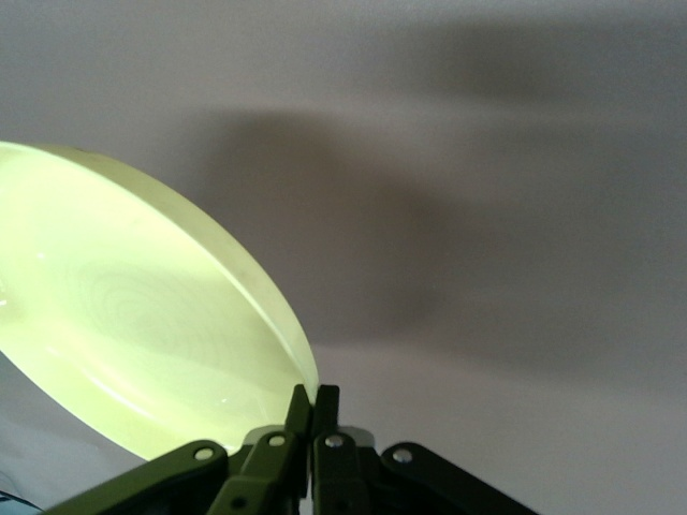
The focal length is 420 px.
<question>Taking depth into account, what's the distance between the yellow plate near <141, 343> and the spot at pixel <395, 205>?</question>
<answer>165 mm</answer>
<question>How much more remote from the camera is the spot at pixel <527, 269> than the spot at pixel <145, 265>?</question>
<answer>105 mm</answer>
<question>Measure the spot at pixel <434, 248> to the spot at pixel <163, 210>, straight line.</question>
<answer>192 mm</answer>
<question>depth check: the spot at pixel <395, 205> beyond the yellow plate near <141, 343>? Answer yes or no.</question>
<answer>Yes</answer>
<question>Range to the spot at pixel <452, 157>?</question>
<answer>242 mm</answer>
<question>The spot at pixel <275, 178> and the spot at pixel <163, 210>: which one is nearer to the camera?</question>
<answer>The spot at pixel <163, 210></answer>
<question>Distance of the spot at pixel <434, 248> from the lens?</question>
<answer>276 mm</answer>
